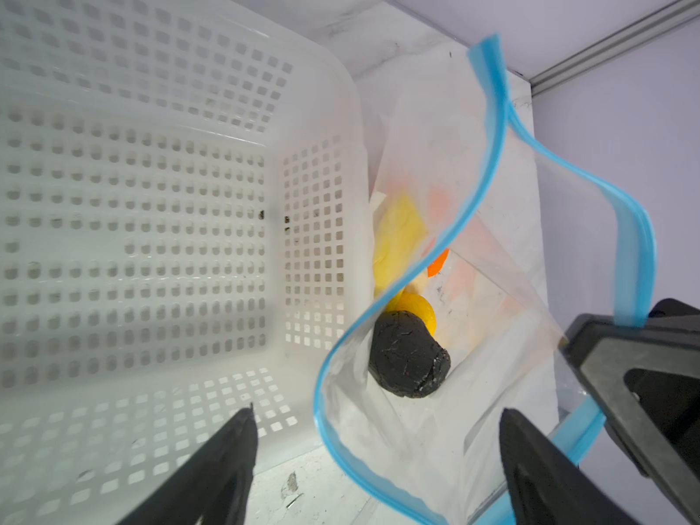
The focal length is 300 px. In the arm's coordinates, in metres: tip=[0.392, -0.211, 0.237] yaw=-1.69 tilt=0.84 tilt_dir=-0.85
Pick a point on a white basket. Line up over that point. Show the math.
White basket: at (169, 287)
Going straight down, the gripper lands at: (233, 345)
Gap right in the image ≈ -0.050 m
Gap up in the image ≈ 0.047 m
Image right, in the arm's axes = (cos(yaw), sin(yaw)) = (cos(-1.69), sin(-1.69)) = (-0.119, -0.993)
Image up, in the arm's axes = (-sin(yaw), cos(yaw)) = (0.993, -0.119)
Move = gap right × image right + gap up × image up = -0.050 × (-0.119, -0.993) + 0.047 × (0.993, -0.119) = (0.053, 0.044) m
Goal = tip + move = (0.392, -0.211) + (0.053, 0.044) = (0.445, -0.167) m
Length of the move = √(0.053² + 0.044²) = 0.069 m
Already lined up (within 0.02 m)? 0.069 ≥ 0.02, so no
